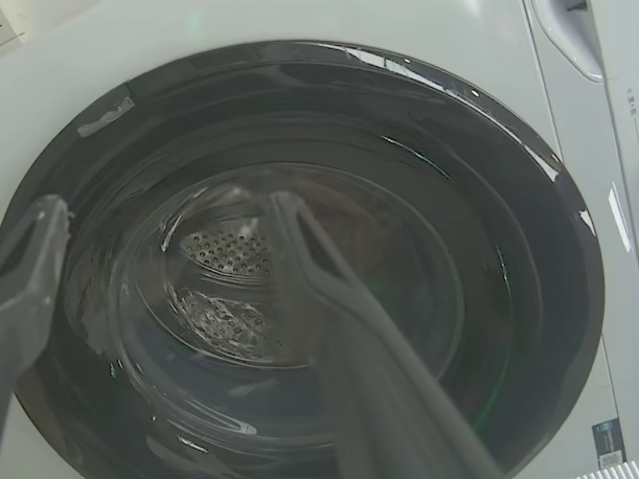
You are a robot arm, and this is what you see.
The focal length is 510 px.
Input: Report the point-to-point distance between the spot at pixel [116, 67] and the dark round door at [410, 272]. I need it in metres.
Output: Straight line: 0.298 m.
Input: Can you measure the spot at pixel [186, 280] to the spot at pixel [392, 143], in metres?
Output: Best guess: 0.233 m.
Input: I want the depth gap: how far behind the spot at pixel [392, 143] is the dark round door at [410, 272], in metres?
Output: I'd say 0.094 m.
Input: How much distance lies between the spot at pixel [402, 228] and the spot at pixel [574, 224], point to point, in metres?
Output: Close to 0.118 m.
